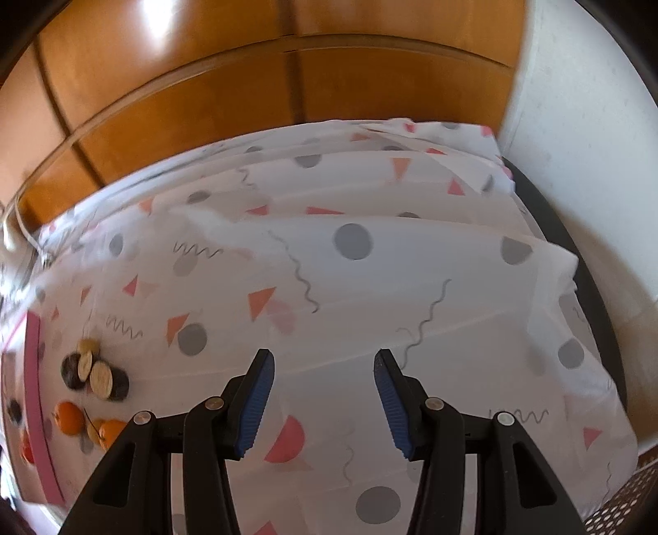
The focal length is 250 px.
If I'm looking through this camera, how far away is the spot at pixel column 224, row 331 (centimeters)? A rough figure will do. Estimated at 20cm.
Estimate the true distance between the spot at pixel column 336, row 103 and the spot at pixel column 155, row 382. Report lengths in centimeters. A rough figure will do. They're about 41cm apart.
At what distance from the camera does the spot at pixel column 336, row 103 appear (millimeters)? Looks like 298mm.
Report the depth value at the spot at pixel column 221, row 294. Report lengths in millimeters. Approximately 215mm.
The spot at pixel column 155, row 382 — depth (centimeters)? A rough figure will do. Depth: 17cm.
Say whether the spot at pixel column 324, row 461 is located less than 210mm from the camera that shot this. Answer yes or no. yes
